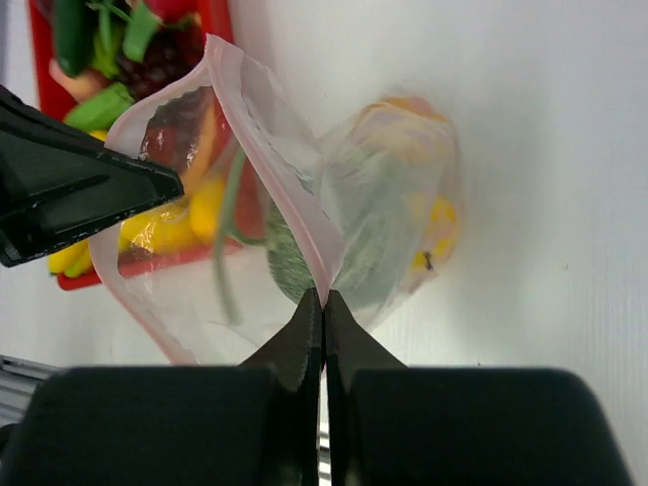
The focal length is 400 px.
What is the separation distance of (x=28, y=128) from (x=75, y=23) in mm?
408

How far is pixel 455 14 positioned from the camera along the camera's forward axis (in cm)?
40.1

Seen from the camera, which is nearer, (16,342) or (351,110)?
(351,110)

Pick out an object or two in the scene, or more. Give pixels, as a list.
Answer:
- melon (292, 258)
- zipper (274, 152)

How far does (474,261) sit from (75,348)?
0.59m

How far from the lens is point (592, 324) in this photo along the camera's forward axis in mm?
351

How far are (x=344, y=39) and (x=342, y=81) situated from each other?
47 mm

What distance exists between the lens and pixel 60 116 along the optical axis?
1.767ft

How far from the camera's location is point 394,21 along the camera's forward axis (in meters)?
0.42

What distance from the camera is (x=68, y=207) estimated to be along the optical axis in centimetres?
19.3

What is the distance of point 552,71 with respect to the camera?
1.203 ft

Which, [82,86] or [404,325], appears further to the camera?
[82,86]

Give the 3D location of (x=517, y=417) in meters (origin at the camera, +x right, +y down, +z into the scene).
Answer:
(0.015, 0.014, 0.032)

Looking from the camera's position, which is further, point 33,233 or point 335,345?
point 33,233

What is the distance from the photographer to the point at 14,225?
0.599 feet

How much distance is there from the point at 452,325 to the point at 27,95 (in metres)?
0.76

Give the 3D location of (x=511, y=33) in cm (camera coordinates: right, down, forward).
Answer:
(17.8, -20.7, 38.1)

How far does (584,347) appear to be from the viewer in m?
0.35
